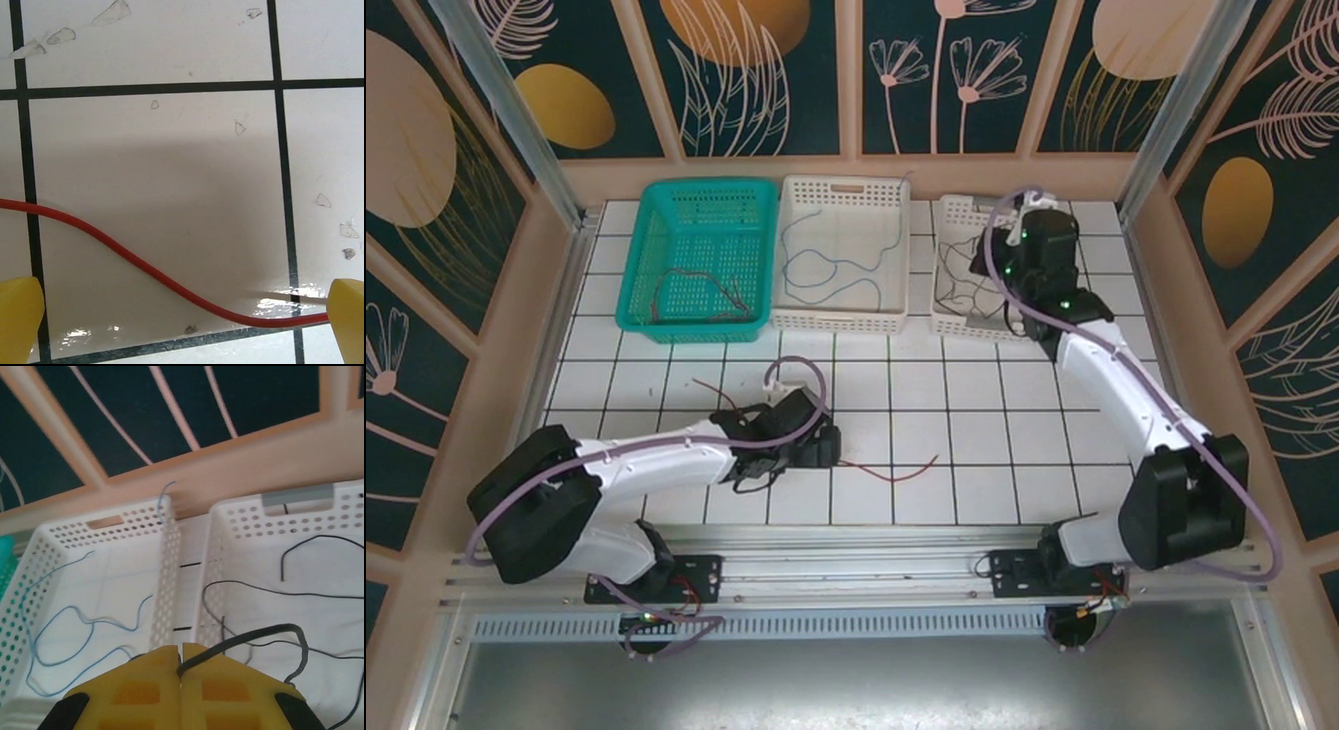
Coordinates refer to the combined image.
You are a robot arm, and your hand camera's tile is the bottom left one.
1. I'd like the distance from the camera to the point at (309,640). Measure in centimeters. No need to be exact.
33
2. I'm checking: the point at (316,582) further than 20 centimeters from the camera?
Yes.
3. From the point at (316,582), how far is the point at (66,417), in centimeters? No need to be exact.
38
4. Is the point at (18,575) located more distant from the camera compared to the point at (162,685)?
Yes.
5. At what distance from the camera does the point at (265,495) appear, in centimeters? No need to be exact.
37
